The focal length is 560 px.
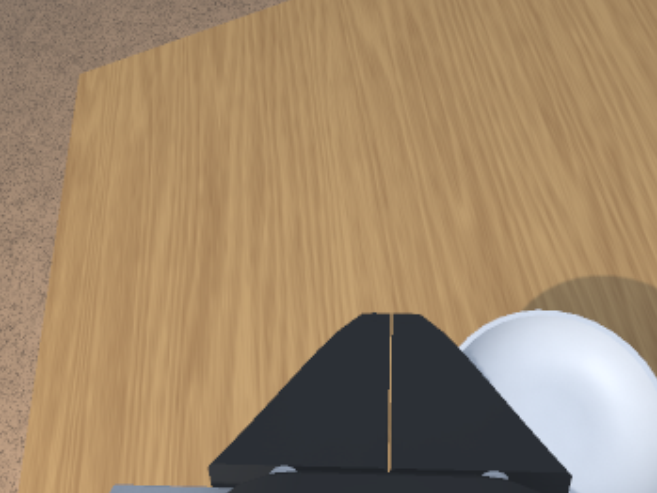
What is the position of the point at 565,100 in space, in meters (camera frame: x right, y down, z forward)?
(0.168, -0.103, 0.377)

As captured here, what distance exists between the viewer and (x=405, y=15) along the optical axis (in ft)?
1.51

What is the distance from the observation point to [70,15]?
209.9 cm

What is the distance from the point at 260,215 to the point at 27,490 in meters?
0.24

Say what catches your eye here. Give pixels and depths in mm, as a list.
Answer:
- bowl (582, 399): 298 mm

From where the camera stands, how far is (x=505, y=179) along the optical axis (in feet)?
1.21

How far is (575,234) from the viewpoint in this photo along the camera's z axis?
1.109ft

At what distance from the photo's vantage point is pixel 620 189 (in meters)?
0.34

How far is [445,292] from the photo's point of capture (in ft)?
1.16

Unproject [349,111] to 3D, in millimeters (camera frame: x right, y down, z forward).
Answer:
(18, -108, 440)

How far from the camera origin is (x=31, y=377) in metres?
1.48

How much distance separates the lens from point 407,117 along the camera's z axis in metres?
0.42
